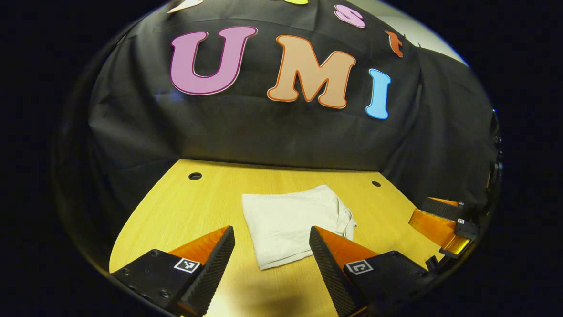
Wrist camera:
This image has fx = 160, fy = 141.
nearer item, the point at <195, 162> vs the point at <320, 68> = point at <320, 68>
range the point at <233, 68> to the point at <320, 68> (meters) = 0.29
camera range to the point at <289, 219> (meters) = 0.35
